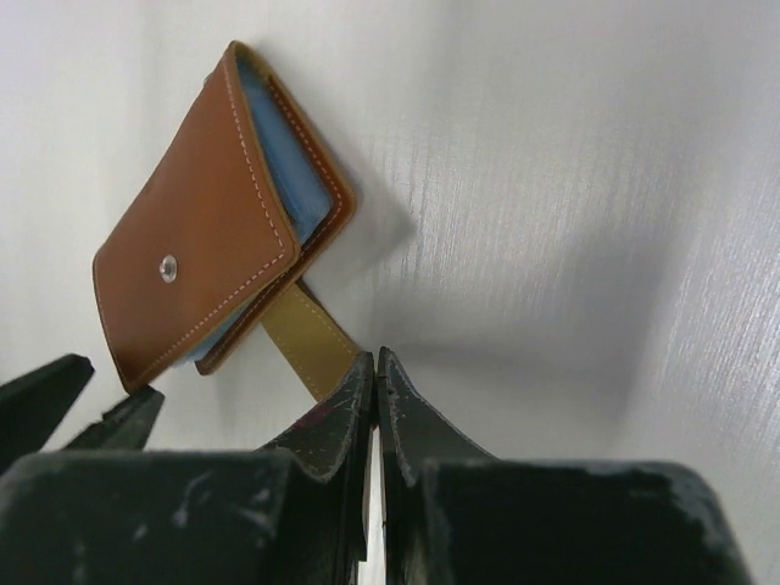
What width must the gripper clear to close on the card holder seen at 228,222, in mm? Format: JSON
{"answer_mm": 70}
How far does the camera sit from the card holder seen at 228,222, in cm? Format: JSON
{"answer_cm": 13.7}
